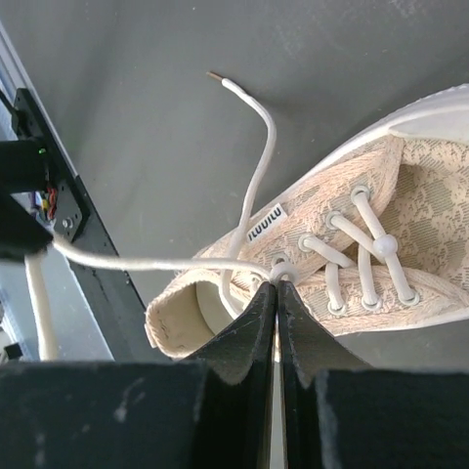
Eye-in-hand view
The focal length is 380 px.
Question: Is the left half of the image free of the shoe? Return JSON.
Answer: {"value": "yes"}

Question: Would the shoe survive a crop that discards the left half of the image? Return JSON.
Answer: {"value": "yes"}

